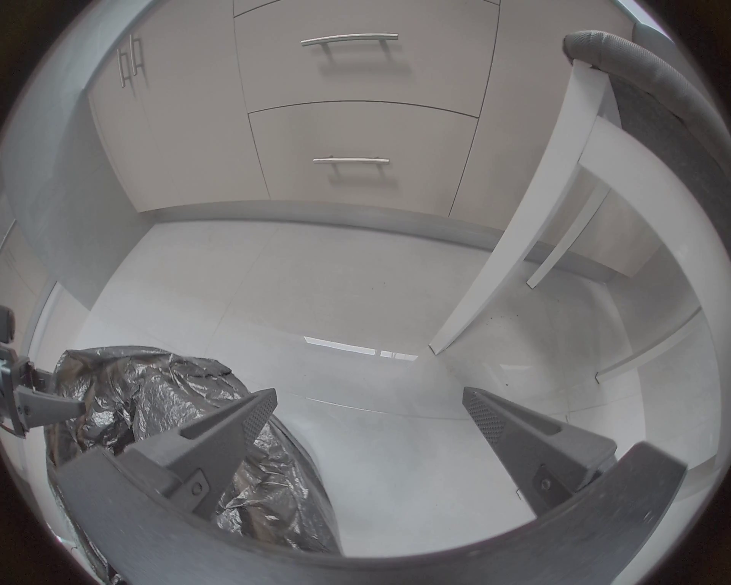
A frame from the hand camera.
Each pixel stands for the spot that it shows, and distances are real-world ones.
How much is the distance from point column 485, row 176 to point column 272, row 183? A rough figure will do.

19 inches

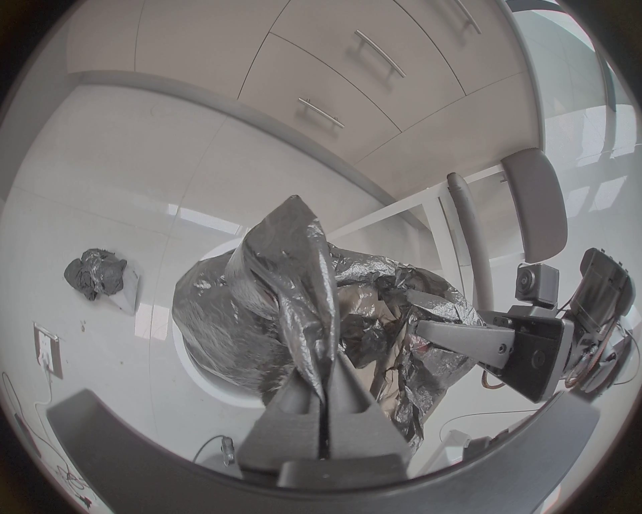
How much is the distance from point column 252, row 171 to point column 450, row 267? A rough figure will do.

24 inches

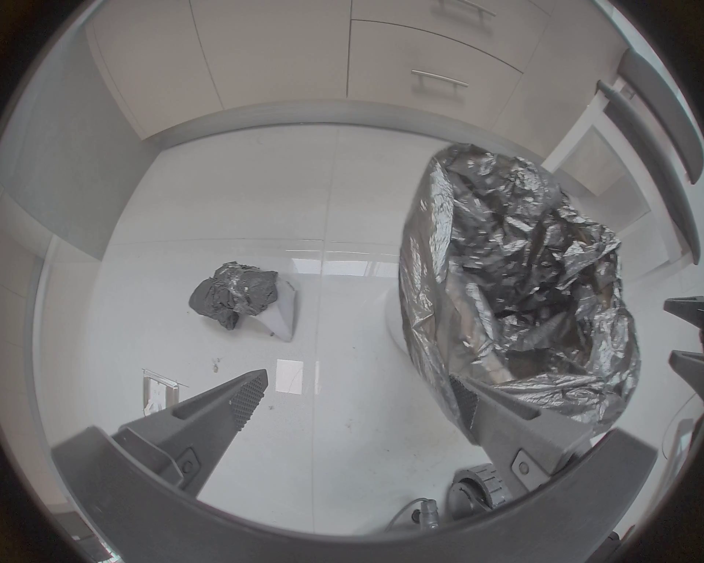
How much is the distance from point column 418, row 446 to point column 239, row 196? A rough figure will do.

26 inches

